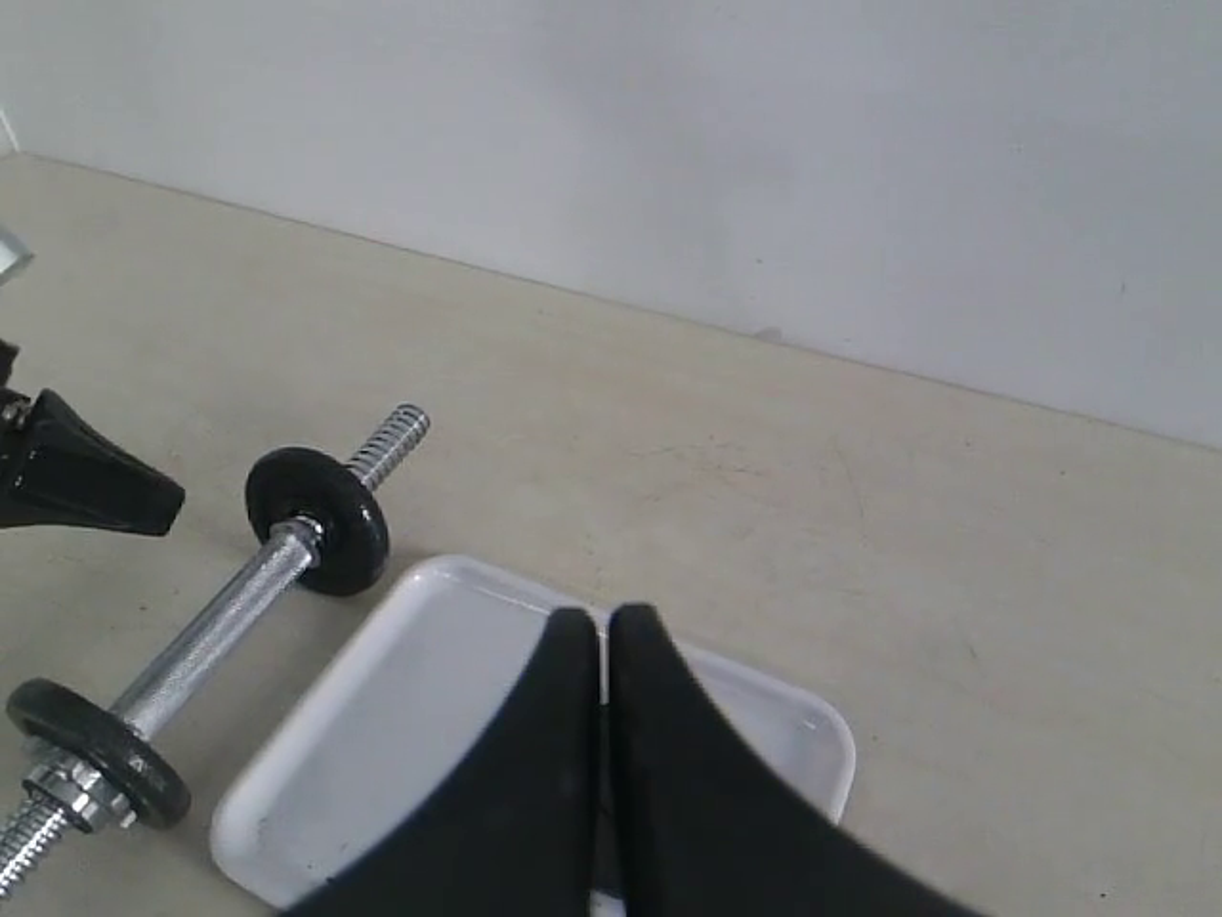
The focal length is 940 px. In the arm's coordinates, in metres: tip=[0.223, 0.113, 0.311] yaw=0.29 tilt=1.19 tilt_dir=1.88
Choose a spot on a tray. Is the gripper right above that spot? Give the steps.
Tray: pixel (380, 725)
Where the gripper would land: below the picture
Gap right in the picture ≈ -0.123 m
Gap up in the picture ≈ 0.188 m
Picture right, in the arm's axes = (cos(yaw), sin(yaw)) = (cos(0.29), sin(0.29)) = (0.958, 0.286)
Picture up, in the arm's axes = (-sin(yaw), cos(yaw)) = (-0.286, 0.958)
Move = gap right · picture right + gap up · picture up = -0.123 · (0.958, 0.286) + 0.188 · (-0.286, 0.958) = (-0.172, 0.145) m
New position = tip + move = (0.223, 0.113) + (-0.172, 0.145) = (0.051, 0.258) m
Distance to move = √((-0.172)² + 0.145²) = 0.225 m
Lined up (within 0.02 m)? 0.225 ≥ 0.02, so no
